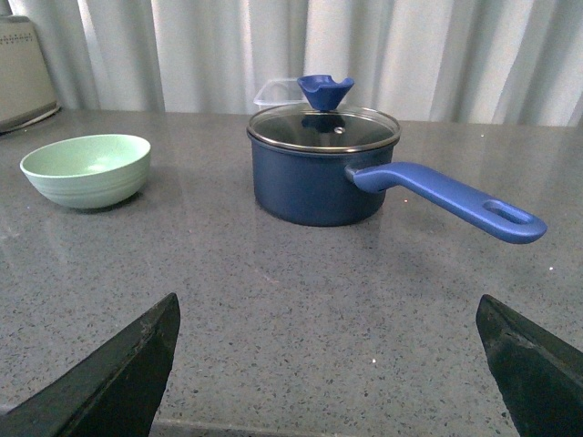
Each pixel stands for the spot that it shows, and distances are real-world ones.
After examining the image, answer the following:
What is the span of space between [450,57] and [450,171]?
12.17 inches

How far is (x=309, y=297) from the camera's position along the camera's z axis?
0.300 metres

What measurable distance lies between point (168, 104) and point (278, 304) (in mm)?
661

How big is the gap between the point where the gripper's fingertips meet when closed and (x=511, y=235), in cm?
16.4

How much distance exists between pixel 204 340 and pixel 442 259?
0.230 m

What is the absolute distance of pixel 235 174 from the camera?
1.692ft

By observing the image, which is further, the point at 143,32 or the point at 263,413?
the point at 143,32

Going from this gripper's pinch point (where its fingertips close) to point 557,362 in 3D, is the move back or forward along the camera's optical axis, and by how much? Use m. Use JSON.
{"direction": "back", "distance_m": 0.027}

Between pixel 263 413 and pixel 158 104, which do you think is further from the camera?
pixel 158 104

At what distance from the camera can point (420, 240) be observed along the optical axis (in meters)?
0.373

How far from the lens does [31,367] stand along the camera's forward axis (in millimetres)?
239

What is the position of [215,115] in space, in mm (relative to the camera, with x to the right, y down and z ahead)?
(-165, -232, 781)

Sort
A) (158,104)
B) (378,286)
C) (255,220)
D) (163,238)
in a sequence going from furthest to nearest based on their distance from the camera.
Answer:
(158,104) → (255,220) → (163,238) → (378,286)

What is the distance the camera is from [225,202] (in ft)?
1.448

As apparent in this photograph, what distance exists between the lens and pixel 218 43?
2.485 feet

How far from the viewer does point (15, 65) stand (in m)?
0.684

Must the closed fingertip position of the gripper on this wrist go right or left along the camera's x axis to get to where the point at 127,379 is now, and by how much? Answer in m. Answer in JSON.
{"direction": "left", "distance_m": 0.041}

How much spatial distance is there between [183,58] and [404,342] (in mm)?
721

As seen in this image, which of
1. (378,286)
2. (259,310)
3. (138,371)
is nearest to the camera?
(138,371)

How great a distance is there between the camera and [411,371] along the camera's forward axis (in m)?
0.239

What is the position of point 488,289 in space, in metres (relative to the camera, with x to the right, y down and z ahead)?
(0.170, 0.057, 0.311)

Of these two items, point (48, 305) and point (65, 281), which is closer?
point (48, 305)

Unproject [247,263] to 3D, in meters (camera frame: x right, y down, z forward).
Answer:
(-0.041, 0.038, 0.338)

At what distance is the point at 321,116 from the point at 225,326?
0.891 ft

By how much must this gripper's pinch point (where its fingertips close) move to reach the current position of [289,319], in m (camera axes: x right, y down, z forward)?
(-0.010, 0.051, 0.178)

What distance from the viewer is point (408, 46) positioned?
697mm

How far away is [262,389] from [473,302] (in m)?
0.185
